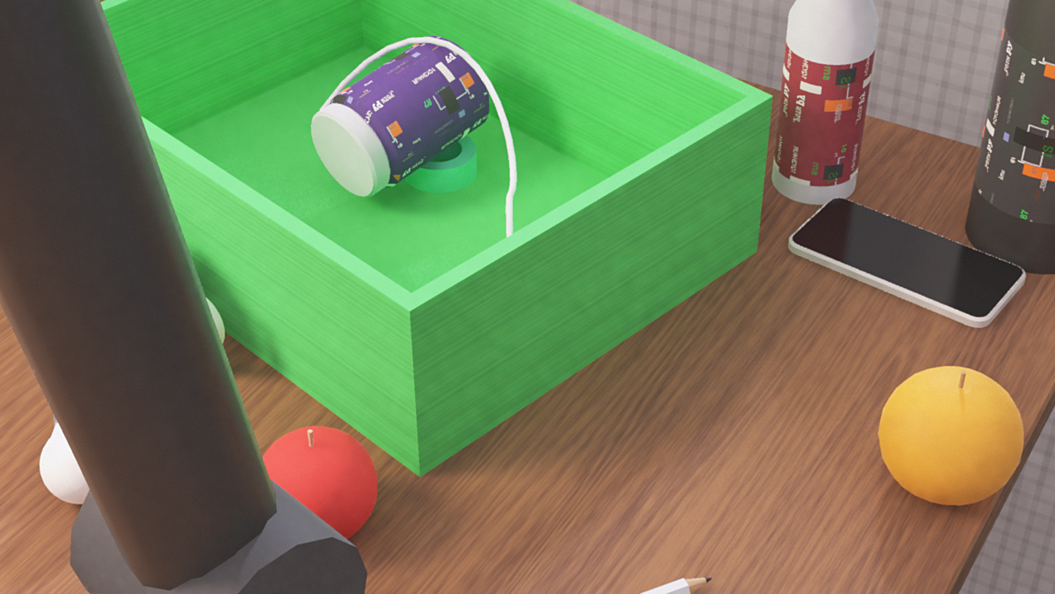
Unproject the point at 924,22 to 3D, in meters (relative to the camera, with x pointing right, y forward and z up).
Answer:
(0.360, 1.493, 0.249)

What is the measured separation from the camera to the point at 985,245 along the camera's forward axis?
3.559ft

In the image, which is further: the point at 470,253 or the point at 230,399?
the point at 470,253

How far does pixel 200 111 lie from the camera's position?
47.71 inches

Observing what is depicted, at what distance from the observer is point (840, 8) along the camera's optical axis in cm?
105.2

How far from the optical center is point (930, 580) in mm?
867

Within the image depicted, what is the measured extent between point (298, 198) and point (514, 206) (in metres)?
0.150

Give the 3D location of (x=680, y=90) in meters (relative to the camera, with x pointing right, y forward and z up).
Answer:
(0.098, 1.063, 0.133)

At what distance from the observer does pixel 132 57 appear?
1146mm

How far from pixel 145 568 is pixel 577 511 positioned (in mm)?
301

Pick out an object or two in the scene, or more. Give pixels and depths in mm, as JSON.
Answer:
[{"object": "jar", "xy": [399, 117], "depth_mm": 1080}]

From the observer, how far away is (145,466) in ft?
2.023

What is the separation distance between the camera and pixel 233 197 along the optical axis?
0.941m

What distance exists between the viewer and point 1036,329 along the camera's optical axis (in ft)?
3.377

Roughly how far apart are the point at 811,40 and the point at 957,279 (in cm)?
18.0

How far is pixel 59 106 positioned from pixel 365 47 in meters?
0.808

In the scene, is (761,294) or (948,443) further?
(761,294)

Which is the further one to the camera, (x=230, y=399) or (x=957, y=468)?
(x=957, y=468)
